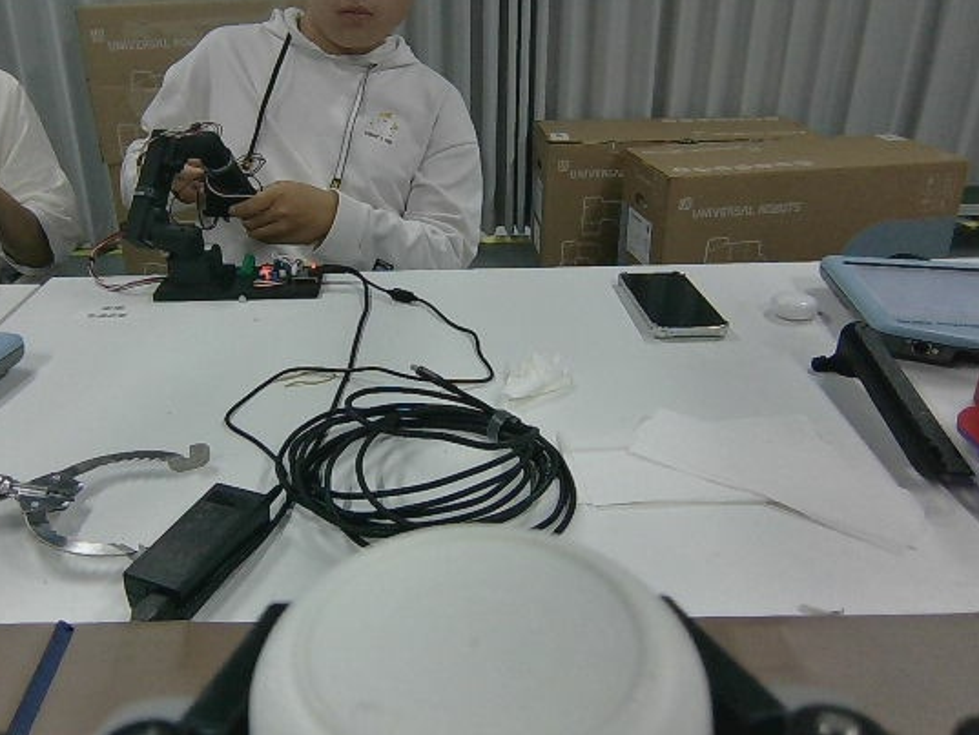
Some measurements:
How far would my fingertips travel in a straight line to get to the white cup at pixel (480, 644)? Approx. 49 mm.
